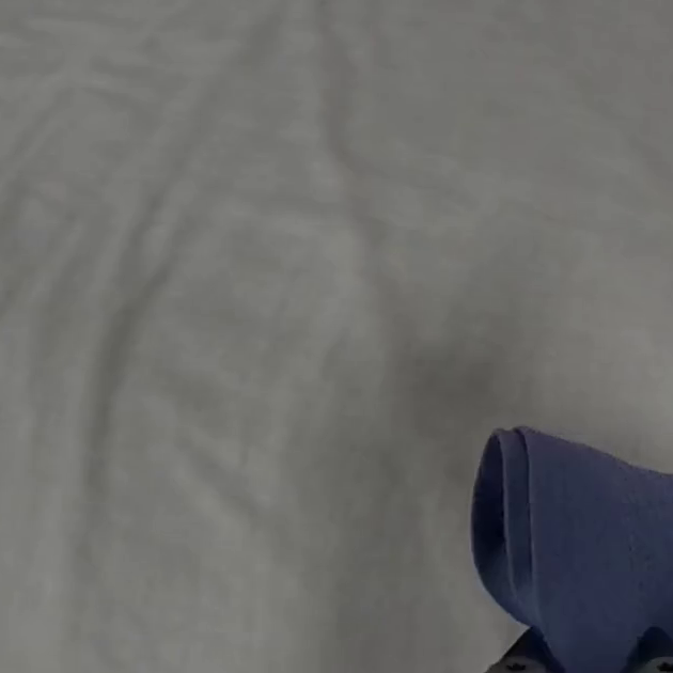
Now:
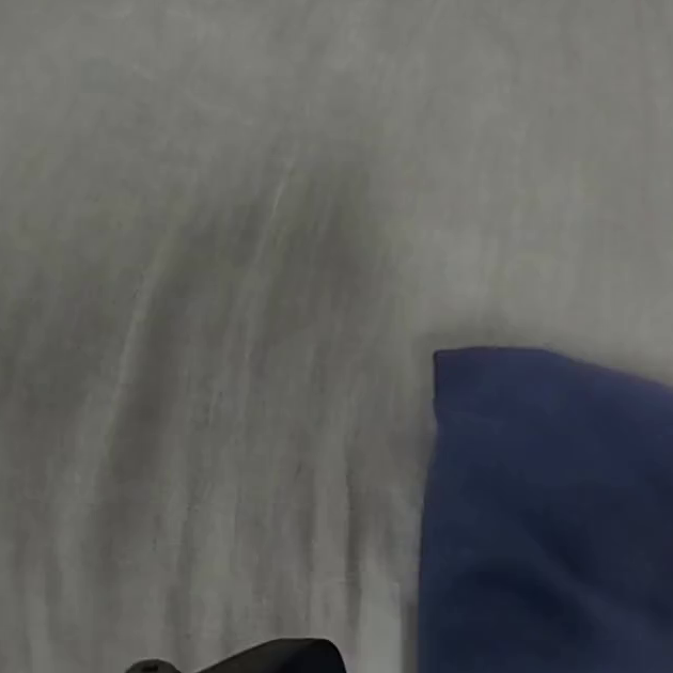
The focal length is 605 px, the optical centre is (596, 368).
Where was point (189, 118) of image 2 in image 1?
out of view
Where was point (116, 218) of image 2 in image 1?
out of view
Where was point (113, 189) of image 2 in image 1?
out of view
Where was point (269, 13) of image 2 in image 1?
out of view
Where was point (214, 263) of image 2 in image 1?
out of view
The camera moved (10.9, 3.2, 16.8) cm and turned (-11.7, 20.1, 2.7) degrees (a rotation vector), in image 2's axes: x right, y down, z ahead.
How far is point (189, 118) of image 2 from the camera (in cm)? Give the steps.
Match in image 1: out of view, so can't triangulate
Estimated depth ≈ 12.4 cm
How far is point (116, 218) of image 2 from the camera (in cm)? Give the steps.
Match in image 1: out of view, so can't triangulate
Estimated depth ≈ 10.9 cm
